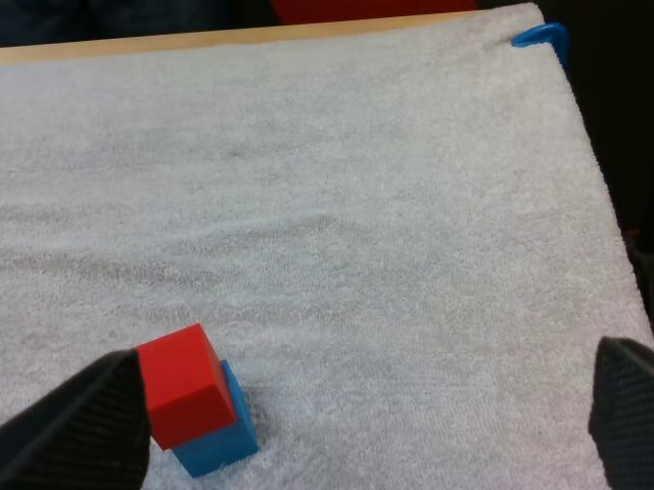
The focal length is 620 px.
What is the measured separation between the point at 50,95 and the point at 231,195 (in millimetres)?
272

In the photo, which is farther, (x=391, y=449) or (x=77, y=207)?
(x=77, y=207)

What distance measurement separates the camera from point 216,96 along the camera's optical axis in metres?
0.597

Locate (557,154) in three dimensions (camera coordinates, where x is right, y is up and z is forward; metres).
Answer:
(0.172, 0.077, 0.484)

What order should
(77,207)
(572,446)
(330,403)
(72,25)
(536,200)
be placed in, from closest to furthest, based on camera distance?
(572,446), (330,403), (536,200), (77,207), (72,25)

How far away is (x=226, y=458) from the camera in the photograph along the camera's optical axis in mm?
333

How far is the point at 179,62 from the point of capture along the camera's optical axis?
25.62 inches

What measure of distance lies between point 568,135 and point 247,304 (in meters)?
0.289

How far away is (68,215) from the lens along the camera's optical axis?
49.6 cm

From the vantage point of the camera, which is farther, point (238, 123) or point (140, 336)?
point (238, 123)

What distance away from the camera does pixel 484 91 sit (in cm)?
55.4

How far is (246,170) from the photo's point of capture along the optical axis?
51.2 centimetres

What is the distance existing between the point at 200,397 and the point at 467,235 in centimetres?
22.7

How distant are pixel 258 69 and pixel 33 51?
10.93 inches

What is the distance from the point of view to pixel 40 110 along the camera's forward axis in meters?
0.613

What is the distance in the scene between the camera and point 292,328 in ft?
1.294

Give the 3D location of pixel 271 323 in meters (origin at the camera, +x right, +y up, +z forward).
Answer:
(-0.040, -0.044, 0.399)

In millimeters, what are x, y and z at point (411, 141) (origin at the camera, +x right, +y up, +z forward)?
(64, 94, 516)

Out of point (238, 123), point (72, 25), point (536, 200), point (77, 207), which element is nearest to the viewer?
point (536, 200)

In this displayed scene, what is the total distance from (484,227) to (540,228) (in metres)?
0.037

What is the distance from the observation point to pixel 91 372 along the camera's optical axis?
3.58 inches

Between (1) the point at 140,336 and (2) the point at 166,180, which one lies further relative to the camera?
(2) the point at 166,180

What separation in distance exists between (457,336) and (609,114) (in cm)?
76.0
